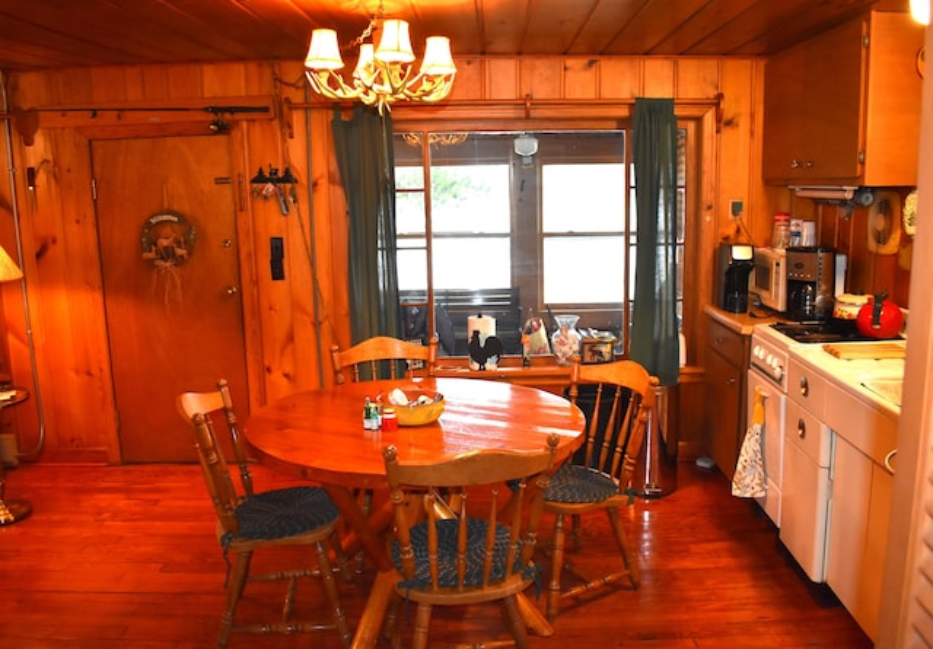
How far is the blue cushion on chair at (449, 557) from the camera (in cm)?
255.3
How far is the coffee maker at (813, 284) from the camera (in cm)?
382.2
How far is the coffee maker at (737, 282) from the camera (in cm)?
431.2
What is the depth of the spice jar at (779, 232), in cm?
430.1
